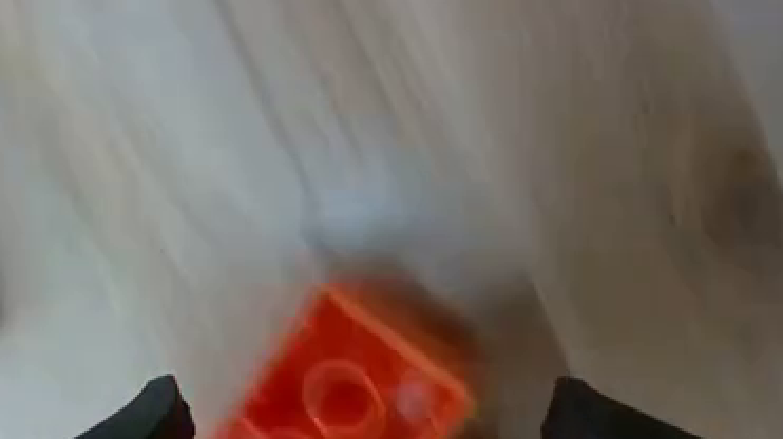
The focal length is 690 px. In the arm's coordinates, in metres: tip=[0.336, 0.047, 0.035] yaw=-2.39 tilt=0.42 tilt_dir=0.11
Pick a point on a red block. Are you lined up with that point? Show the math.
Red block: pixel (353, 410)
Where the gripper would land: (373, 408)
Gap right in the picture ~ -0.004 m
Gap up in the picture ~ -0.001 m
Picture right, in the arm's axes = (cos(yaw), sin(yaw)) = (cos(-2.39), sin(-2.39)) = (-0.731, -0.683)
Picture up, in the arm's axes = (-sin(yaw), cos(yaw)) = (0.683, -0.731)
Move = gap right * picture right + gap up * picture up = -0.004 * (-0.731, -0.683) + (-0.001) * (0.683, -0.731) = (0.002, 0.003) m
Goal = tip + move = (0.336, 0.047) + (0.002, 0.003) = (0.338, 0.050) m
Length of the move = sqrt(0.002**2 + 0.003**2) = 0.004 m
Lined up (within 0.02 m)? 0.004 < 0.02, so yes
